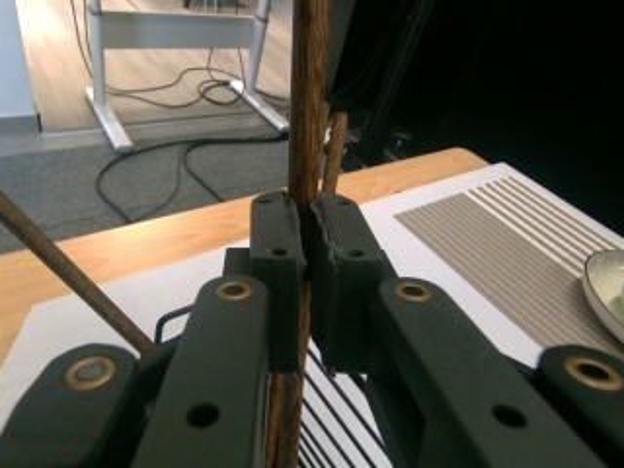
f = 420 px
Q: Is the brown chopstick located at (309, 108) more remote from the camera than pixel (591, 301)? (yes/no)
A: No.
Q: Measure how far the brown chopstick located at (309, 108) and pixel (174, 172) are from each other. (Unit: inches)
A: 61.2 inches.
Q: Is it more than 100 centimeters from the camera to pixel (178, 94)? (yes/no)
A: Yes.
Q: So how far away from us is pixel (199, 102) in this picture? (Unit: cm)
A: 200.9 centimeters.
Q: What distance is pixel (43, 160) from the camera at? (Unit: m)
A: 1.396 meters.
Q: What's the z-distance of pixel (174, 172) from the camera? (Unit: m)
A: 1.547 meters.
